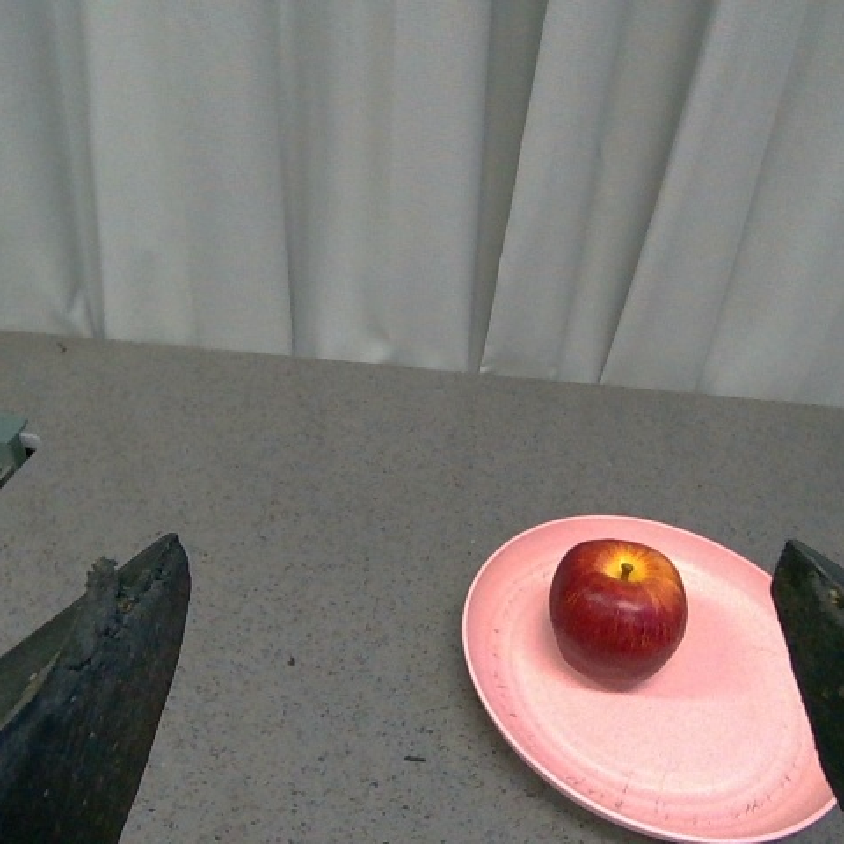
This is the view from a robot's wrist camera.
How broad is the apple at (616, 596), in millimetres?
That'd be about 73mm.
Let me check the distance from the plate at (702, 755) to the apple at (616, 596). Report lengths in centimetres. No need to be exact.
10cm or so.
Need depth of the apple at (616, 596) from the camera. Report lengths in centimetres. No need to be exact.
I'd estimate 38cm.
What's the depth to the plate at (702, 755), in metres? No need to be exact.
It's 0.38m away.
